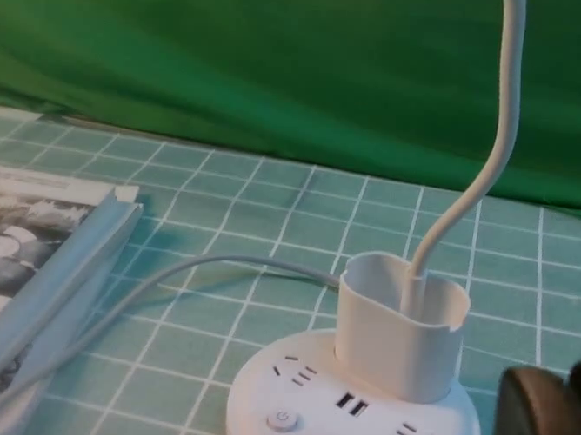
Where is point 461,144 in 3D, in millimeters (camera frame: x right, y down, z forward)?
(140, -60, 655)

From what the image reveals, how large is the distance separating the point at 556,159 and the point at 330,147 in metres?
0.182

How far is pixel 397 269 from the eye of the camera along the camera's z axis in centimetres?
43.2

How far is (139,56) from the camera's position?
70.7 cm

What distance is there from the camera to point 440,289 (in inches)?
16.57

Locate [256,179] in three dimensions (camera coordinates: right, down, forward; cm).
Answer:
(-2.9, -3.2, 66.3)

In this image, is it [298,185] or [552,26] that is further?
[298,185]

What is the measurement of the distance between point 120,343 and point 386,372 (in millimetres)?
174

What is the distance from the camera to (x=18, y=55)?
2.448ft

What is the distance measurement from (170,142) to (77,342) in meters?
0.269

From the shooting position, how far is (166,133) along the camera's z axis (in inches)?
28.34

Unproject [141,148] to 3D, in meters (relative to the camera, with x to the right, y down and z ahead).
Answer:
(-0.134, -0.063, 0.701)

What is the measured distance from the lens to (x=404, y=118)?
66.1 cm

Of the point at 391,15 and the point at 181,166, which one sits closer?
the point at 391,15

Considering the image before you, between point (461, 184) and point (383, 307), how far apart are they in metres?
0.280

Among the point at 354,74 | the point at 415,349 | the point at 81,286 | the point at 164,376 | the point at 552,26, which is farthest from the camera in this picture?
the point at 354,74

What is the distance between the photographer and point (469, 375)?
1.579 ft

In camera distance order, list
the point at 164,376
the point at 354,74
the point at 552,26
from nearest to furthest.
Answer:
the point at 164,376, the point at 552,26, the point at 354,74

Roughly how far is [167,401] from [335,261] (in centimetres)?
17.5

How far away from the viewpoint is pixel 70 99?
743 mm

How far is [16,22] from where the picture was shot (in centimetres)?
73.2

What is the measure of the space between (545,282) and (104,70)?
424 millimetres

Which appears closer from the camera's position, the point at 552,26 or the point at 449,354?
the point at 449,354
